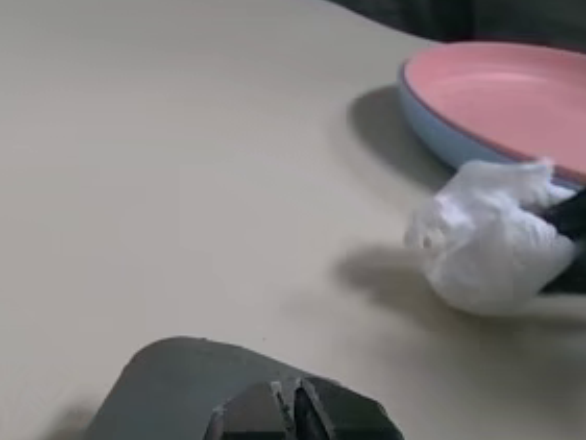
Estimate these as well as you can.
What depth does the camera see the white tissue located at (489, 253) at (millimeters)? 255 millimeters.
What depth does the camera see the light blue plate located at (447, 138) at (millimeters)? 368 millimeters.
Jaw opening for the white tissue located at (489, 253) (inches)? 2.1 inches.
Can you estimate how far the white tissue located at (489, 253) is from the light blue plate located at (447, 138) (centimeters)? 13.0 centimeters.
